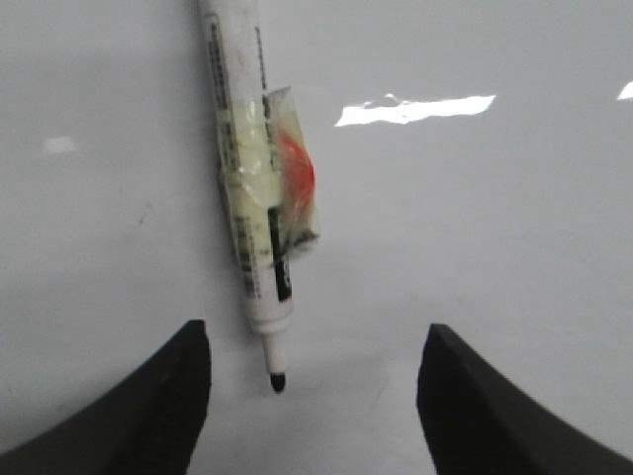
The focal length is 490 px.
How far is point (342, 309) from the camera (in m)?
0.169
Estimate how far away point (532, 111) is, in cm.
15.9
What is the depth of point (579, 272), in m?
0.172
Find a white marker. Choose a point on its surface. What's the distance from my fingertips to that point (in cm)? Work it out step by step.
Where the fingertips would meet: pixel (315, 356), depth ≈ 11.6 cm
White marker: pixel (249, 165), depth ≈ 13.4 cm
Forward = object depth - fingertip depth = 13.4 - 11.6 = 1.8 cm
Right of the fingertips ≈ -1.8 cm
Down from the fingertips ≈ -4.7 cm
Total distance = √(forward² + right² + down²) = √(1.8² + (-1.8)² + (-4.7)²) = 5.3 cm
